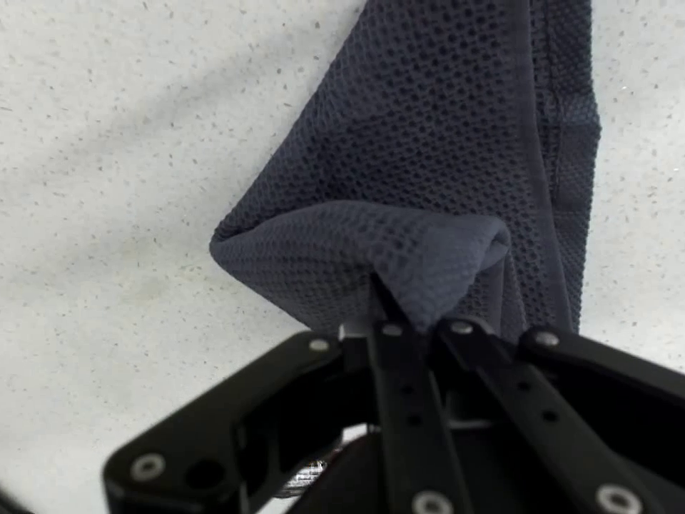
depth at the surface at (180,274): 30.9 centimetres
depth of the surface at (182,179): 27.2 centimetres
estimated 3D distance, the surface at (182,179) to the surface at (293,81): 8.1 centimetres
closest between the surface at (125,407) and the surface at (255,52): the surface at (255,52)
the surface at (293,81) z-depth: 23.9 centimetres
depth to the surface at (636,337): 31.6 centimetres
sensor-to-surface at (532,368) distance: 10.6 centimetres
